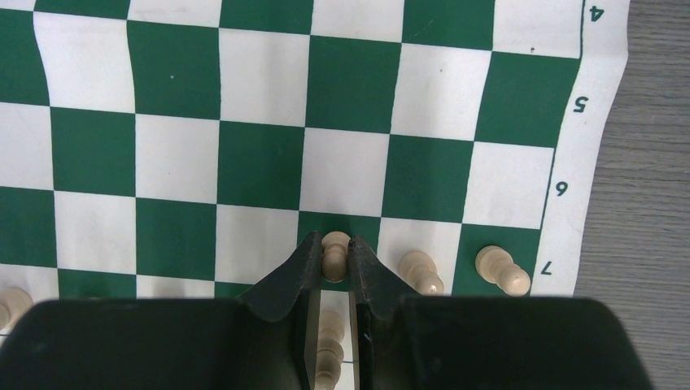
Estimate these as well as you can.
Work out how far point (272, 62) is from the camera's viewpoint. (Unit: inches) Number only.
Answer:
5.8
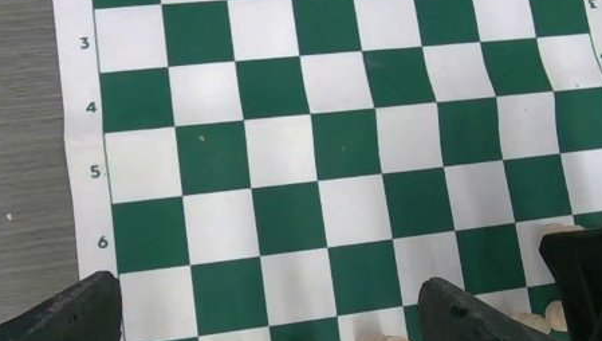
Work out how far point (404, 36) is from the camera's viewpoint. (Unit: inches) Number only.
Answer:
13.7
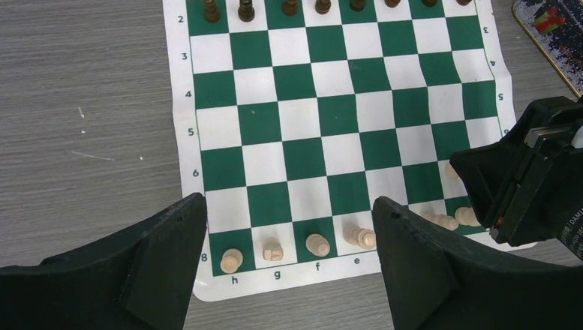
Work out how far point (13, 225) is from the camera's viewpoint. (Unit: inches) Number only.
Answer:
10.6
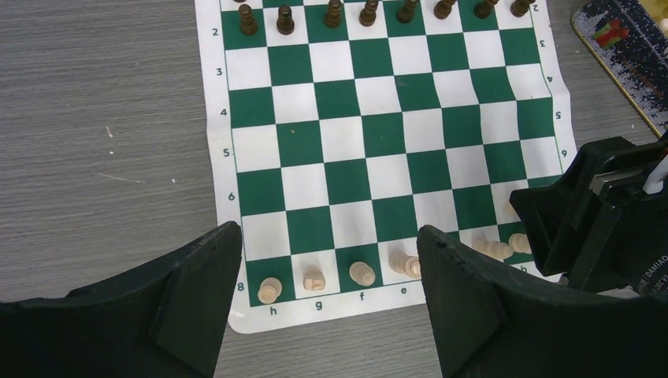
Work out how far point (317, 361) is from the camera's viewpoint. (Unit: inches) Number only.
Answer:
10.9
